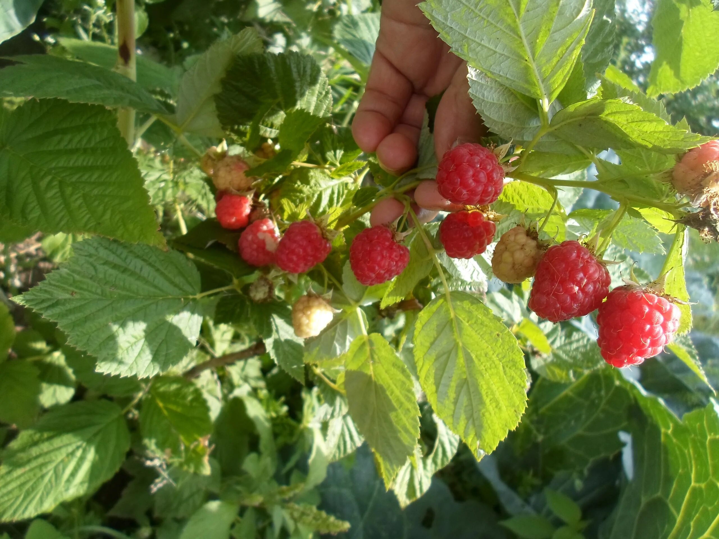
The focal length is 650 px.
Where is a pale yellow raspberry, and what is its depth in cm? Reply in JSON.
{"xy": [311, 316], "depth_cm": 19.5}
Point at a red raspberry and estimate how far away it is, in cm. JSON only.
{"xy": [635, 325], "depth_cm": 16.2}
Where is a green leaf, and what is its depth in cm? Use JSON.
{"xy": [123, 305], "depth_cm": 20.4}
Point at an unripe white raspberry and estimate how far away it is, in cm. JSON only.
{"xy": [516, 255], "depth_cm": 17.0}
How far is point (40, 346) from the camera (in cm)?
28.9
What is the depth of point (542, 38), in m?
0.15
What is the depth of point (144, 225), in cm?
18.4
